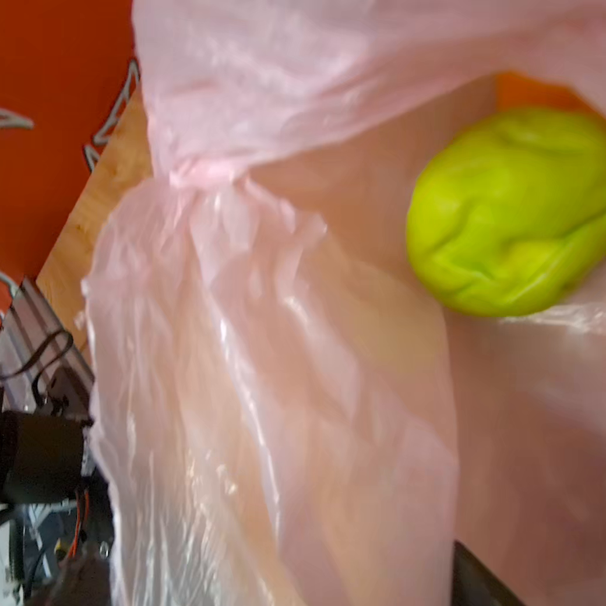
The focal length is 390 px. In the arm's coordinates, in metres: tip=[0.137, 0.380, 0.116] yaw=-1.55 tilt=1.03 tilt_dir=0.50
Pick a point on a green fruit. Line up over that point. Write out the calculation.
Green fruit: pixel (518, 218)
Going straight down, the gripper lands at: (408, 539)
Offset right in the picture ≈ 0.067 m
Offset up in the picture ≈ 0.087 m
Picture right, in the arm's axes = (cos(yaw), sin(yaw)) = (cos(-1.55), sin(-1.55)) = (0.021, -1.000)
Picture up, in the arm's axes = (-sin(yaw), cos(yaw)) = (1.000, 0.021)
Move = offset right × picture right + offset up × picture up = 0.067 × (0.021, -1.000) + 0.087 × (1.000, 0.021) = (0.088, -0.065) m
Goal = tip + move = (0.137, 0.380) + (0.088, -0.065) = (0.225, 0.315) m
Distance to move = √(0.088² + (-0.065)²) = 0.109 m
Already lined up (within 0.02 m)? 0.109 ≥ 0.02, so no
